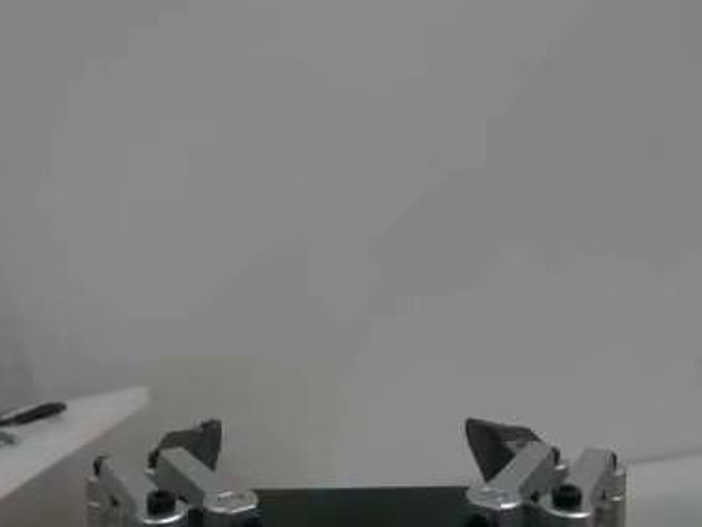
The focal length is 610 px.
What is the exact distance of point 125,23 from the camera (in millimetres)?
719

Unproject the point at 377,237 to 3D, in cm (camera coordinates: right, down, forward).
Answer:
(2.8, -2.9, 69.4)

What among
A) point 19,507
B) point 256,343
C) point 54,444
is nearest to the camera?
point 54,444

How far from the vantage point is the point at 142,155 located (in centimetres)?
72.8

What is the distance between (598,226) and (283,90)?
371mm

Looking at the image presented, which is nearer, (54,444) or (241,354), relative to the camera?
(54,444)

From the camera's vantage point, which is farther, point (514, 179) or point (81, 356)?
point (81, 356)

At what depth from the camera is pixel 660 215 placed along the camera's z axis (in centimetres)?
64.7

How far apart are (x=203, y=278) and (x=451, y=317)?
0.969 feet

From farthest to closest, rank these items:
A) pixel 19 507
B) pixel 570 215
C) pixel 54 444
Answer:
pixel 19 507, pixel 570 215, pixel 54 444

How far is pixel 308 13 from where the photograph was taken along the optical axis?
683 mm

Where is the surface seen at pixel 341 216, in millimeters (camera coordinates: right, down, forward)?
(-12, -52, 697)

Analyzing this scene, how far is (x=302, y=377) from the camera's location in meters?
0.722

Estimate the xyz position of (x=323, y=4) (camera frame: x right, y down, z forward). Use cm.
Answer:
(-3.2, -28.3, 68.0)

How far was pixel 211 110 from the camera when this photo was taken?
0.711m

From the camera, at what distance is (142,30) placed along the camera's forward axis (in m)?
0.716

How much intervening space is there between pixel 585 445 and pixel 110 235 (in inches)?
23.91

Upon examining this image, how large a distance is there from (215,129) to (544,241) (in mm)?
391

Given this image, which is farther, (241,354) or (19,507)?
(19,507)

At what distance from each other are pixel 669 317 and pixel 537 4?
1.151 ft

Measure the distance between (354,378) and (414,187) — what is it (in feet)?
0.754

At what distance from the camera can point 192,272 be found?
731mm

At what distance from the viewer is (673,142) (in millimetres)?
639
